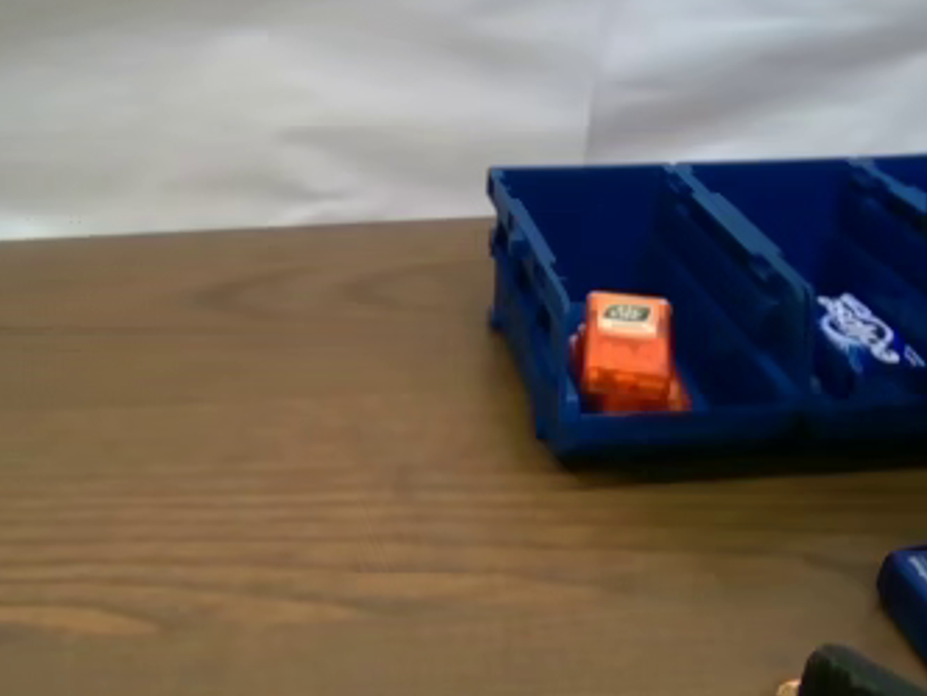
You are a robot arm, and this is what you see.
- Looking at the orange candy, how wide is it?
- About 0.041 meters
- The orange candy is how far from the camera?
- About 0.388 meters
- Work out how far the blue pack is from the camera's viewpoint.
- About 0.428 meters
